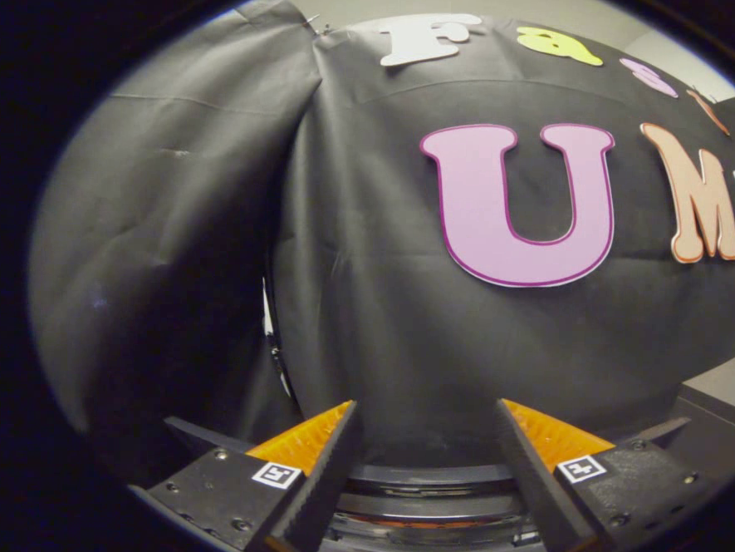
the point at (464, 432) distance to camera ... 34 cm
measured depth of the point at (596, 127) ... 25 cm
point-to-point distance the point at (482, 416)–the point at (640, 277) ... 34 cm
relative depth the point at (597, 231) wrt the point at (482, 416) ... -6 cm
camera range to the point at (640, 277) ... 24 cm
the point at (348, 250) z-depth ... 38 cm
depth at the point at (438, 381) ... 35 cm
